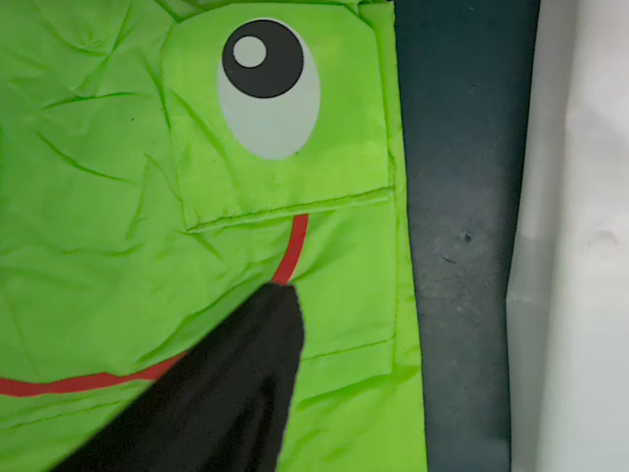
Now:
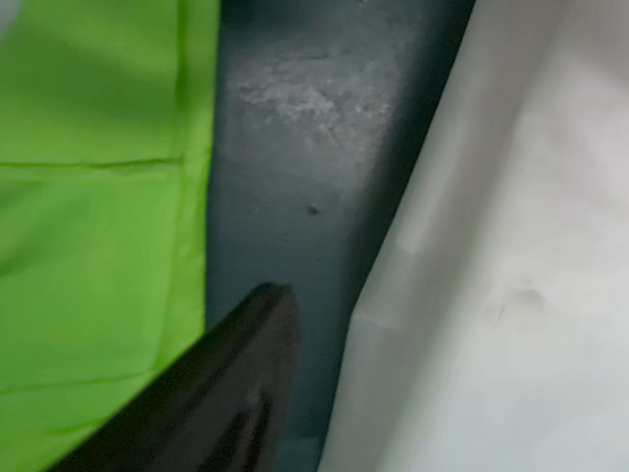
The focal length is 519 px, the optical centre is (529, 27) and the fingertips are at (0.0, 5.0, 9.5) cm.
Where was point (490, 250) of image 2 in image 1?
[571, 206]
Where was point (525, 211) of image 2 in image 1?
[585, 174]
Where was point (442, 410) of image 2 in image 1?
[569, 329]
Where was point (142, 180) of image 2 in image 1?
[377, 202]
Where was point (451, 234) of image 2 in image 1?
[551, 218]
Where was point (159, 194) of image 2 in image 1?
[386, 210]
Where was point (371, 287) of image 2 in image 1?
[514, 274]
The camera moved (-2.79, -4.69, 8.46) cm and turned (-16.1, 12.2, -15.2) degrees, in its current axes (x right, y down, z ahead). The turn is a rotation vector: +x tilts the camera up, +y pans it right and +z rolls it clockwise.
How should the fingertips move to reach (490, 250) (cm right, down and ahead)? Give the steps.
Same point in image 1: (571, 206)
Lens distortion: small
With the camera's turn undone = (571, 206) rotated by (16.1, -12.2, 15.2) degrees = (434, 46)
Disparity in y = 46 − 250 = -204 px
Pixels from centre = 46 − 27 = 19 px
Depth = (focal length × move down − pixels from centre × move ahead) ÷ disparity = (519 × (-4.69) − 19 × 8.46) ÷ (-204) = (-2434.11 − 160.74) ÷ (-204) = -2594.85 ÷ (-204) = 12.7 cm
Right of the camera ≈ -0.9 cm
Down from the camera ≈ 5.1 cm
Offset = (right, down, depth) − fingertips = (-0.9, 5.1, 12.7) − (0.0, 5.0, 9.5) = (-0.9, 0.1, 3.2) cm
If I closed now, would that point be between the fingertips? no
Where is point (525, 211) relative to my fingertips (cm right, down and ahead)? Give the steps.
Same point in image 1: (585, 174)
Lens distortion: small
With the camera's turn undone = (585, 174) rotated by (16.1, -12.2, 15.2) degrees = (454, 21)
Disparity in y = 21 − 211 = -190 px
Pixels from centre = 21 − 27 = -6 px
Depth = (focal length × move down − pixels from centre × move ahead) ÷ disparity = (519 × (-4.69) − (-6) × 8.46) ÷ (-190) = (-2434.11 − (-50.76)) ÷ (-190) = -2383.35 ÷ (-190) = 12.5 cm
Right of the camera ≈ -0.1 cm
Down from the camera ≈ 4.2 cm
Offset = (right, down, depth) − fingertips = (-0.1, 4.2, 12.5) − (0.0, 5.0, 9.5) = (-0.1, -0.8, 3.0) cm
If I closed now, would that point be between the fingertips? no
